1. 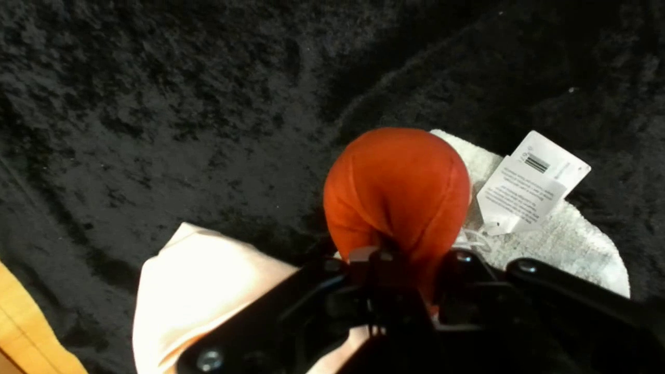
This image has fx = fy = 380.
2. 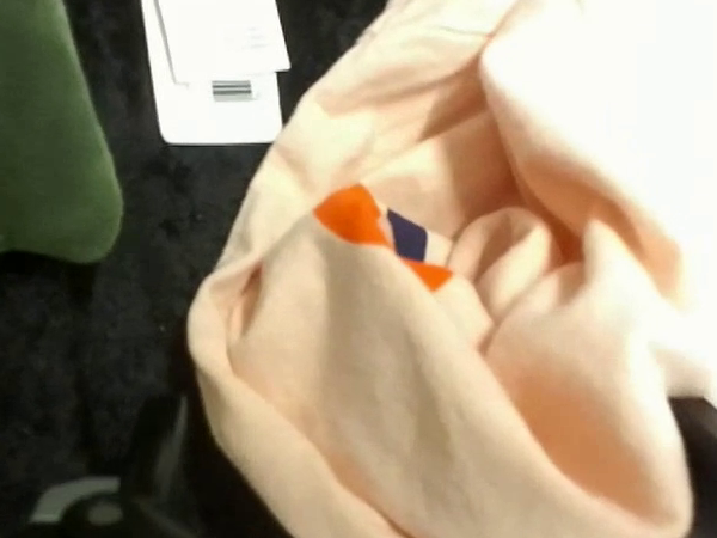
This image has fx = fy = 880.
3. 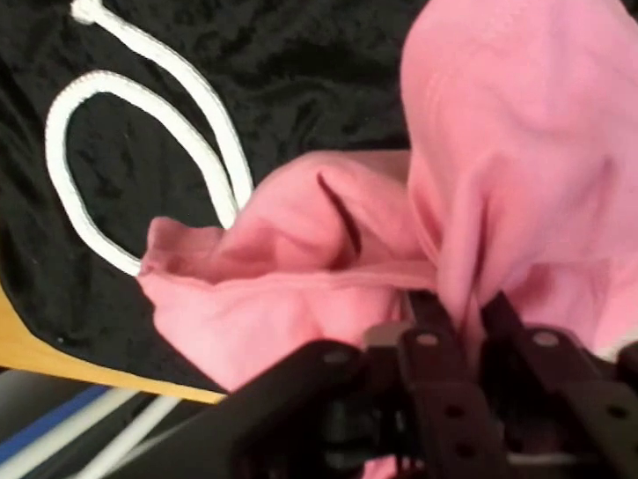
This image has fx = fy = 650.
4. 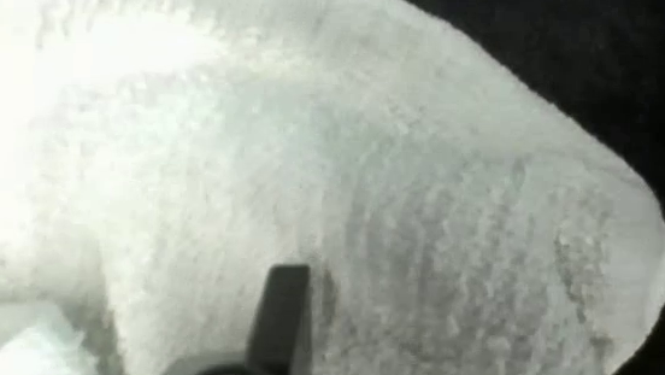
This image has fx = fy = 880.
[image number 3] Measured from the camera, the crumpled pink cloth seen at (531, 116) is 143 mm away.
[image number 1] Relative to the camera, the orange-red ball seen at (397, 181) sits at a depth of 144 mm.
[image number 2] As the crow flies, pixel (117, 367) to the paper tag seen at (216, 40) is 80 mm.
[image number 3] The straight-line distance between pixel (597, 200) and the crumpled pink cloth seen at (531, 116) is 24 mm.
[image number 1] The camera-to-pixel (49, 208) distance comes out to 265 mm.
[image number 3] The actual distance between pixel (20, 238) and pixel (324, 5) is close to 323 mm.
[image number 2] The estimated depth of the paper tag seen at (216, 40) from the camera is 204 mm.
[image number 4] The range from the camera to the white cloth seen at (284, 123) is 163 mm.
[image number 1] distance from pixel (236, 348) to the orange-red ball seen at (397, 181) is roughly 83 mm
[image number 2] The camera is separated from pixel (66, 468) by 173 mm.
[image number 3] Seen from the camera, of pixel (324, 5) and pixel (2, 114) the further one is pixel (2, 114).
